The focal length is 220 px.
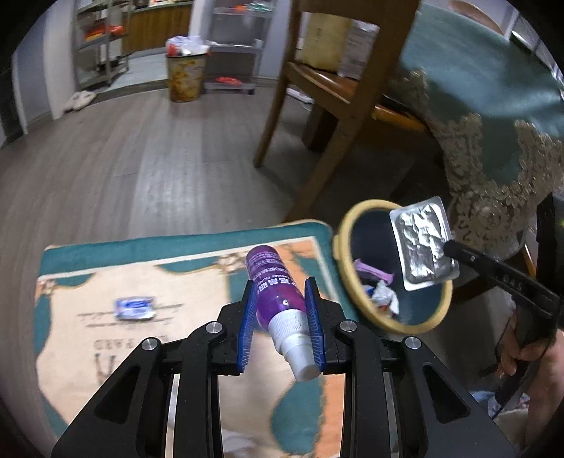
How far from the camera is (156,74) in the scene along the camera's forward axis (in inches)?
48.56

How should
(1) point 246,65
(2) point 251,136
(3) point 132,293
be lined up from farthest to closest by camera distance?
(1) point 246,65 > (2) point 251,136 > (3) point 132,293

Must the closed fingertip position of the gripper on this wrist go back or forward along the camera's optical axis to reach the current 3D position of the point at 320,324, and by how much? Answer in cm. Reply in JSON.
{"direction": "back", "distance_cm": 4.9}

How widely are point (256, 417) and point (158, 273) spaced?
221 millimetres

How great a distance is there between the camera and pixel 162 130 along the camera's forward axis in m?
0.783

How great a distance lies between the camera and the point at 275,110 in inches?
23.10

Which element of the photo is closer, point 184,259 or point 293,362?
point 293,362

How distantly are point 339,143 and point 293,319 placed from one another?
361 mm

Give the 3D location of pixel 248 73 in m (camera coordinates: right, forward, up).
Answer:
(-0.227, 1.121, 1.036)

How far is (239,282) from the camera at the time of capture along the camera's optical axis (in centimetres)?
27.5

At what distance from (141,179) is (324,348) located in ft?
2.512

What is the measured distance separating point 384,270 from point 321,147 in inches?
24.56

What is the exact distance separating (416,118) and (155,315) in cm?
58.5

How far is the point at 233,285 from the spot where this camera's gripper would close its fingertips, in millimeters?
158

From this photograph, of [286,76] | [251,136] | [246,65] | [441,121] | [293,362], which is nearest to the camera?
[293,362]

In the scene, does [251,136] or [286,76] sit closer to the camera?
[286,76]

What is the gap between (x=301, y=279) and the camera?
29.6cm

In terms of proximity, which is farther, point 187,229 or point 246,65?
point 246,65

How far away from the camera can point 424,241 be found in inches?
7.97

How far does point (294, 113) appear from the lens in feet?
3.638

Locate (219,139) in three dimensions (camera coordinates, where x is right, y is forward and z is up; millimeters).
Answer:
(-266, 813, 386)

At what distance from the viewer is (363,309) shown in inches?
10.51

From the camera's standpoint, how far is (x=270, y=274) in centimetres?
13.5

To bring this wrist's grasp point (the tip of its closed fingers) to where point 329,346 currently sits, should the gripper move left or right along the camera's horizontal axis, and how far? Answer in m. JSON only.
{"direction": "right", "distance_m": 0.017}

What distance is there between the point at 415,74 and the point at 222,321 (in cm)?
53.8

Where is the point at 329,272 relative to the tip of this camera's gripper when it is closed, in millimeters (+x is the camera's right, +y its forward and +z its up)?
(67, 178, -24)

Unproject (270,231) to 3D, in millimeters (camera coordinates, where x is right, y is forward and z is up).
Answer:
(-18, 325, 1)
